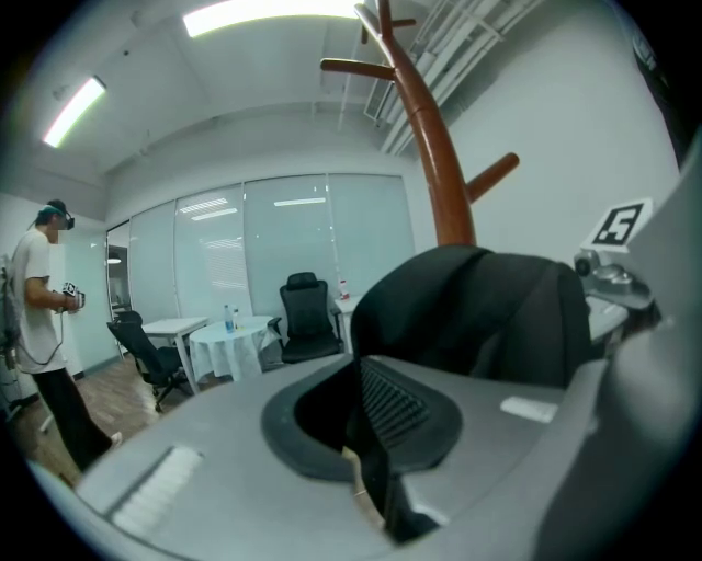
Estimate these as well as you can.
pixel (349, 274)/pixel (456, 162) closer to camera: pixel (456, 162)
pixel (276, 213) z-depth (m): 1.85
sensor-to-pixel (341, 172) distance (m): 2.03
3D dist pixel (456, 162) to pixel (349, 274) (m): 1.93
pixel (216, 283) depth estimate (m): 1.68
